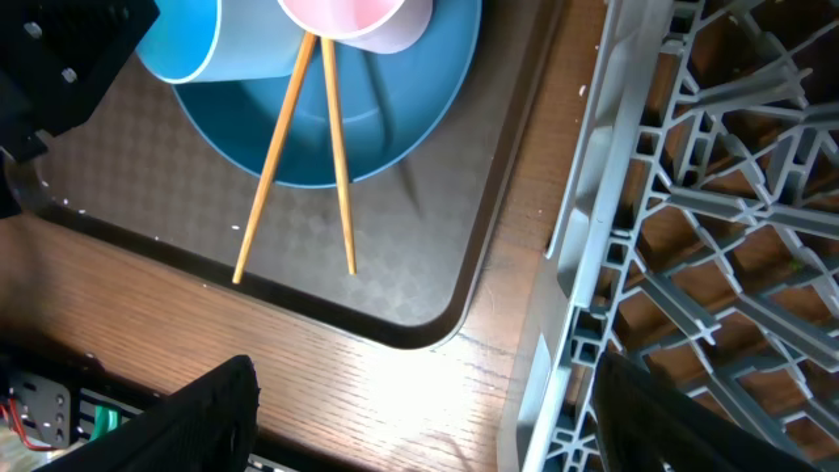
Input: From the fingertips, how far forward (along the gripper axis) is the dark brown serving tray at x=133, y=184? Answer in a sentence.
Output: In the gripper's forward direction, the gap from the tips to the dark brown serving tray measures 25.8 centimetres.
Input: Relative move from jaws to the plate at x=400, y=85? Answer in a sentence.
Output: The three-part move needed to put the fingertips on the plate is 1.2 centimetres left, 4.4 centimetres up and 22.3 centimetres forward.
Input: how far till the fingertips are even with the light-blue cup
Answer in a sentence.
Output: Along the gripper's pointing direction, the light-blue cup lies ahead of the fingertips by 15.0 centimetres.
Input: how do i move the hand so it points straight at the light-blue cup, left/right and up/down
Answer in a sentence.
Output: The in-plane displacement between the gripper axis and the light-blue cup amounts to 9.6 centimetres left and 7.2 centimetres up.
Input: Identify whether the dark brown serving tray is left or right of the gripper in the image. Answer in a sentence.
Output: To line up with the dark brown serving tray, the gripper must shift left.
